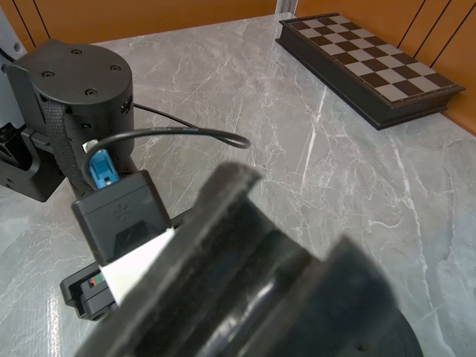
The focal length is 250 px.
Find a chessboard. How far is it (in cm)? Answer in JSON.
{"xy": [327, 41], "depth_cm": 48.4}
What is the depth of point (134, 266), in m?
0.09
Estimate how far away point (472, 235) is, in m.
0.28
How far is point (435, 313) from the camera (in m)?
0.23
